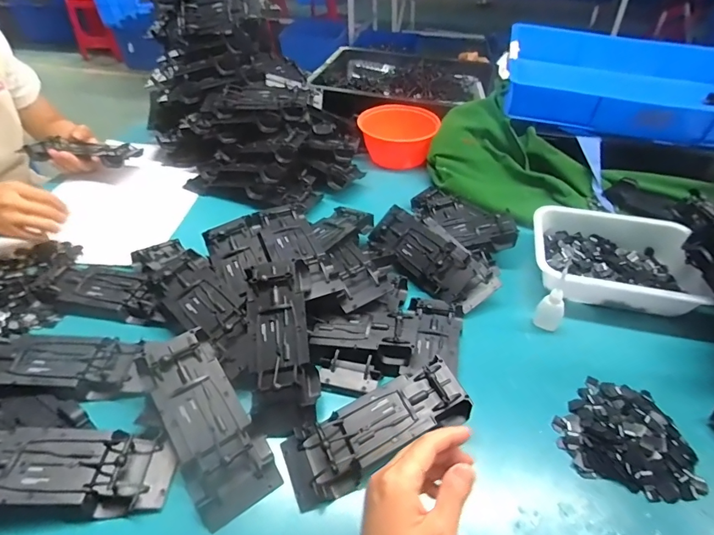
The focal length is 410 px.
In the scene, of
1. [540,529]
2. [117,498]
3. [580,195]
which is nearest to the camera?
[540,529]

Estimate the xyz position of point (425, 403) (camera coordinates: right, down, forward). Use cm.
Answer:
(7.3, 14.2, 42.6)

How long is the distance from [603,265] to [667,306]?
117mm

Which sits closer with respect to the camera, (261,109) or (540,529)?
(540,529)

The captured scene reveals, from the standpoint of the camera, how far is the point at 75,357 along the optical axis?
511 millimetres

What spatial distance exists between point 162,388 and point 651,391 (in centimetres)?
55.8

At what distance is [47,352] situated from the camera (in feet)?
1.682

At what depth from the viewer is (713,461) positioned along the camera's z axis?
40.1cm

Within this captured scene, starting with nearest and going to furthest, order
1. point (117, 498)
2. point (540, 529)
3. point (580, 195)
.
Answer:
point (540, 529) → point (117, 498) → point (580, 195)

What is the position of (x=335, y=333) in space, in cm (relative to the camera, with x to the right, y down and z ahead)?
(-2.5, 8.2, 51.6)

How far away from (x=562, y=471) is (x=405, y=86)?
859 mm

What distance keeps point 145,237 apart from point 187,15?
1.416ft

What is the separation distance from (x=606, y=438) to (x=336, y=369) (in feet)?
1.000

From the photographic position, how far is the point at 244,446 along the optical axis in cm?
41.5

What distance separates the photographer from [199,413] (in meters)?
0.440

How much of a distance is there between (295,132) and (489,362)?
0.513m

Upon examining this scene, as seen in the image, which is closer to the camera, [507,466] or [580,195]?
[507,466]

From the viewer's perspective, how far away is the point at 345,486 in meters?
0.402

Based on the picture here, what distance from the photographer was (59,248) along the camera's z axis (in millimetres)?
671

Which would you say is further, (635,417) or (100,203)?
(100,203)

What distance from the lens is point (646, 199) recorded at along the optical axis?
0.741 meters

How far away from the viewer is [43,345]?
20.38 inches

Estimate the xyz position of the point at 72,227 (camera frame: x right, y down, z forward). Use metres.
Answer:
(-0.463, -0.067, 0.727)
